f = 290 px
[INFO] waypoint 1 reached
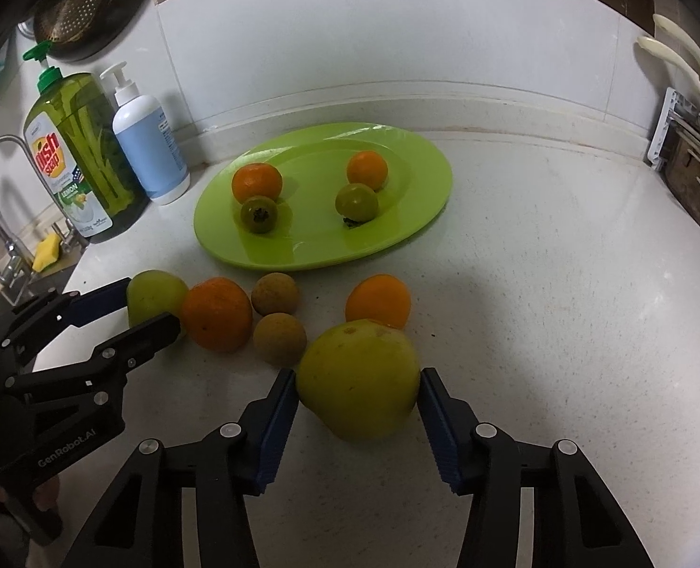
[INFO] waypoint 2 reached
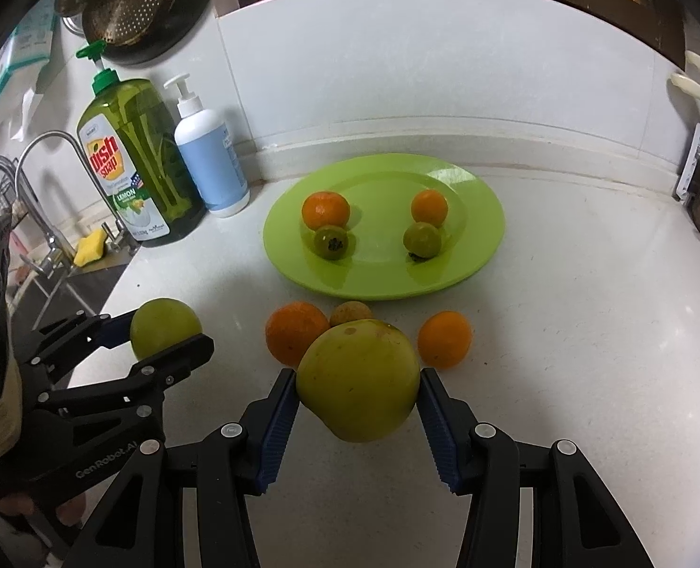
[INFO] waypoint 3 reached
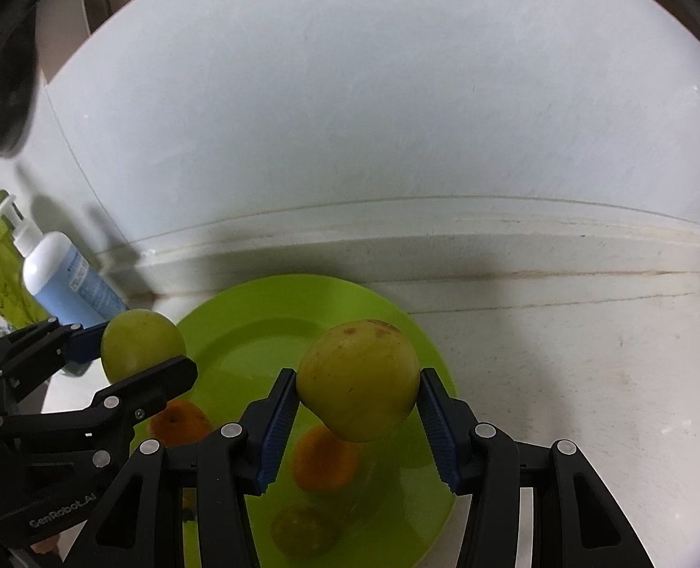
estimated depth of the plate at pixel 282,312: 19.6 cm
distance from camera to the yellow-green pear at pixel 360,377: 9.4 cm
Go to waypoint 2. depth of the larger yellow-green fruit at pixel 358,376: 9.5 cm
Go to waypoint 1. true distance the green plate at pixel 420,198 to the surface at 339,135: 14.7 cm
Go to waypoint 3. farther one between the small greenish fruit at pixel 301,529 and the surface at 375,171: The surface at 375,171
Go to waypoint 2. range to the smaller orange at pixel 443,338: 15.5 cm
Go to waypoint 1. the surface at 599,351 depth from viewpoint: 12.5 cm
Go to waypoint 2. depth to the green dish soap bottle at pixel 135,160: 23.2 cm
